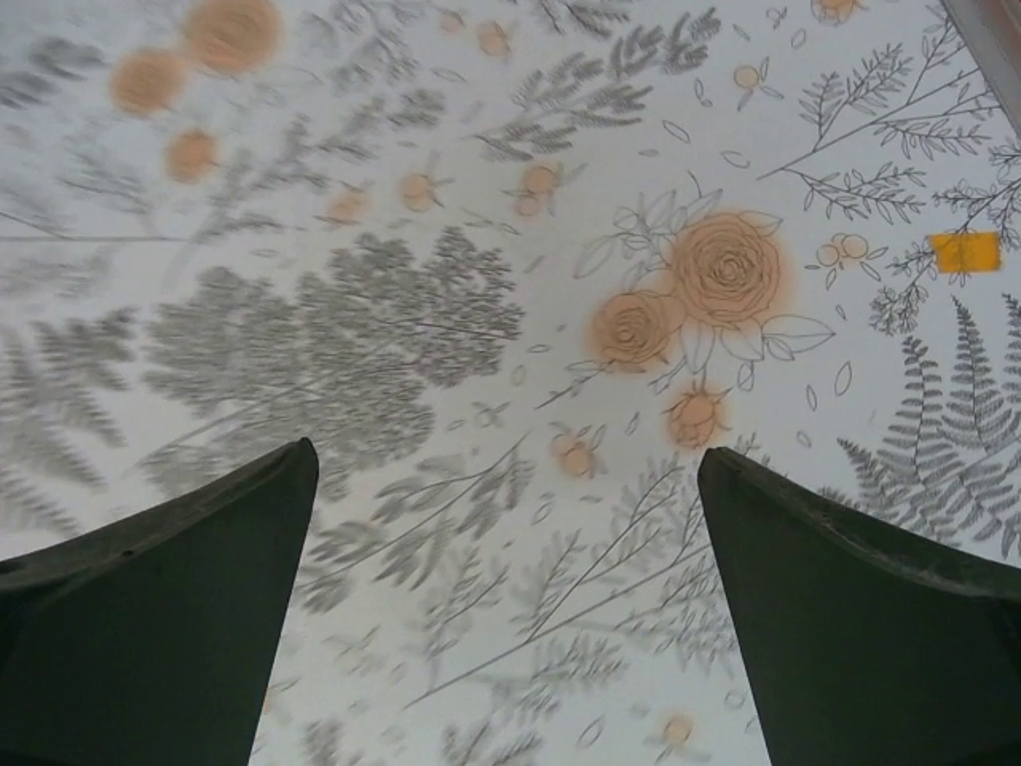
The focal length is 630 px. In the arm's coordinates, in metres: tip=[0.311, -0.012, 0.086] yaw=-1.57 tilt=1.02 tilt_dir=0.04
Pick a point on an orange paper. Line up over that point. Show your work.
Orange paper: pixel (962, 254)
Spot straight below the gripper: (525, 465)
Offset right in the image ≈ 0.161 m
Offset up in the image ≈ 0.077 m
Image right, in the arm's axes = (cos(yaw), sin(yaw)) = (cos(-1.57), sin(-1.57)) = (0.001, -1.000)
Image up, in the arm's axes = (-sin(yaw), cos(yaw)) = (1.000, 0.001)
Move = offset right × image right + offset up × image up = 0.161 × (0.001, -1.000) + 0.077 × (1.000, 0.001) = (0.077, -0.161) m
Target = tip + move = (0.311, -0.012) + (0.077, -0.161) = (0.388, -0.173) m
Length of the move = √(0.077² + (-0.161)²) = 0.178 m
Lined up already (within 0.02 m)? 0.178 ≥ 0.02, so no
